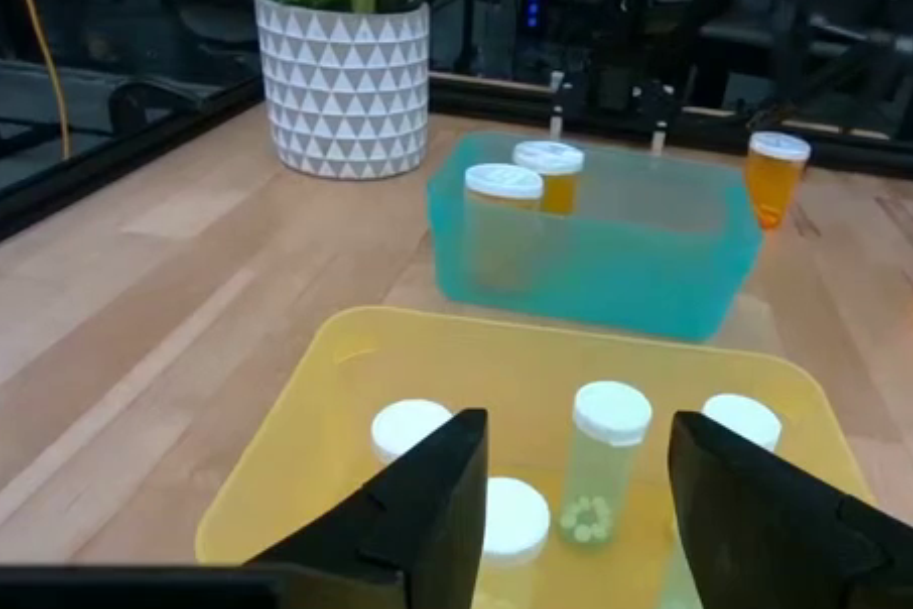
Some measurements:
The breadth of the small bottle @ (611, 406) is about 21 mm.
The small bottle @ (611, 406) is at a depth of 227 mm.
